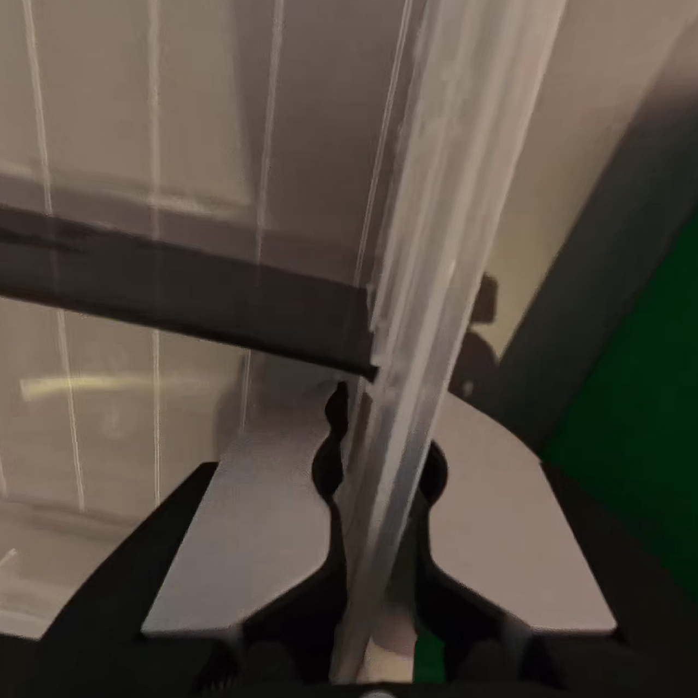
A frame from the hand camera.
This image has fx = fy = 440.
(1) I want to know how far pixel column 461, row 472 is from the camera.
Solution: approximately 88 mm
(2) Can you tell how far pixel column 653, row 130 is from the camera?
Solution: approximately 136 mm
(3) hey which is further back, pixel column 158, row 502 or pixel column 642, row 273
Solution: pixel column 158, row 502
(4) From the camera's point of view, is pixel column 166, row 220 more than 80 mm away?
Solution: yes
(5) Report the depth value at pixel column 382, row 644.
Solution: approximately 217 mm
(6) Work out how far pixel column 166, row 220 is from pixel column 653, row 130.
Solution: approximately 156 mm
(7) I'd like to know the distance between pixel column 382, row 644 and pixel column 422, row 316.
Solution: approximately 222 mm
